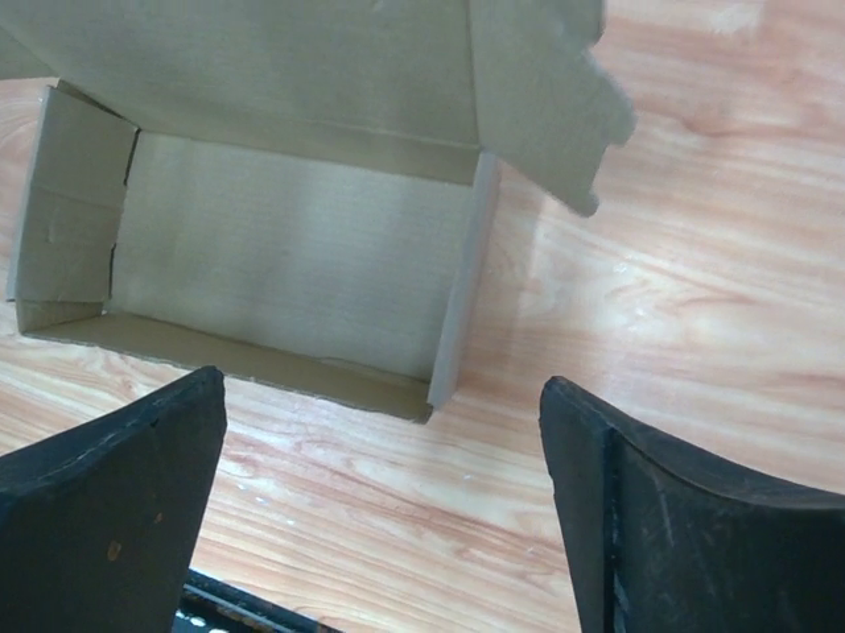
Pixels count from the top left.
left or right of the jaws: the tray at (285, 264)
left
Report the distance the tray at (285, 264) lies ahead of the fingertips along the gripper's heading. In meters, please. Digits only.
0.100
